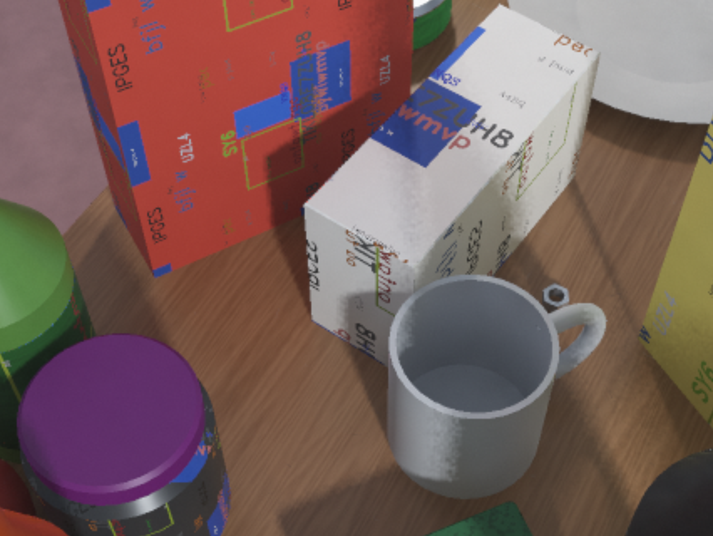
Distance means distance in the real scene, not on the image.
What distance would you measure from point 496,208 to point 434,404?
120 millimetres

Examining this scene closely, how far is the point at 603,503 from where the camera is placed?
1.829 ft

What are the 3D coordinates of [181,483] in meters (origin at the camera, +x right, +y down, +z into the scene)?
(-0.070, 0.086, 0.482)

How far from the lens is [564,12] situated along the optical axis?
0.745 metres

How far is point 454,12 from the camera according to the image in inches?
29.76

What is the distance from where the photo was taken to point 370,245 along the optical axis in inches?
20.86

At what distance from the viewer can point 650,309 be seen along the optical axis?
58.6cm

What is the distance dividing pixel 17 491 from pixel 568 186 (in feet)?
1.106

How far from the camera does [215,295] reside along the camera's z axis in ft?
2.066

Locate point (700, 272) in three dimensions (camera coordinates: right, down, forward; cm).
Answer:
(15.5, 0.2, 53.1)

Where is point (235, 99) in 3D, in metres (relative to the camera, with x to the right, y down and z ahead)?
(-0.057, -0.079, 0.566)

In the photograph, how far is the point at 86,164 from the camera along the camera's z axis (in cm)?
175.4

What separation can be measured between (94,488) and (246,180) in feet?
0.668

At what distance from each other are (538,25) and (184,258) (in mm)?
220

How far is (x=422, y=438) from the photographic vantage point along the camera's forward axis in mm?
527

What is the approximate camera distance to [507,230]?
61.4 centimetres

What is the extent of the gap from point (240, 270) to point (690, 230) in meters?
0.240
